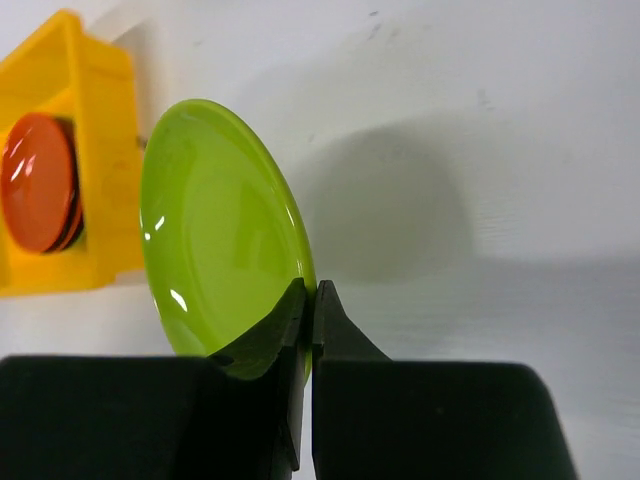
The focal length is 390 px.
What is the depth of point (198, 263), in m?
0.220
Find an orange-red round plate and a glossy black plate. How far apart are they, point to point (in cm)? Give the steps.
Orange-red round plate: pixel (38, 179), depth ≈ 41.5 cm
Glossy black plate: pixel (73, 193), depth ≈ 38.3 cm
Gap in the image plane ≈ 6.1 cm
Depth gap = 41.5 - 38.3 = 3.2 cm
Distance = √(gap in the image plane² + depth gap²) = √(6.1² + 3.2²) = 6.9 cm
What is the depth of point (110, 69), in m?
0.361
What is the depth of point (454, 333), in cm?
23.2
